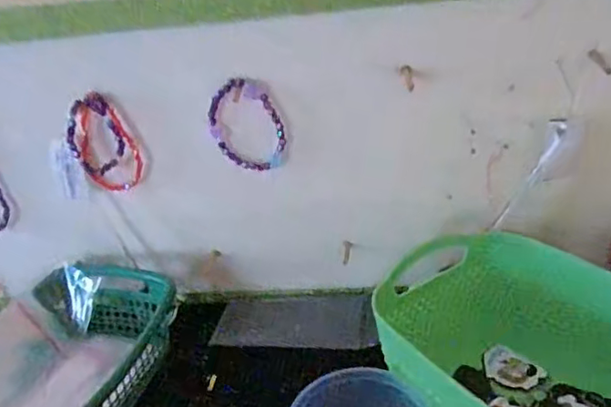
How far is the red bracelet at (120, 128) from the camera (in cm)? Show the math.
Edge pixels: (83, 101), (126, 190)
Actual span ≈ 8.7 cm
Span in the image = √((126 - 83)² + (190 - 101)²) = 99 px
Focal length ≈ 580 px
Depth = focal length · actual span / span in the image = 580 · 8.7 / 99 = 51.0 cm
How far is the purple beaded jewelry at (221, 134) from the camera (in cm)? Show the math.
Edge pixels: (247, 77), (247, 169)
Actual span ≈ 7.8 cm
Span in the image = 169 - 77 = 92 px
Depth = focal length · actual span / span in the image = 580 · 7.8 / 92 = 49.2 cm
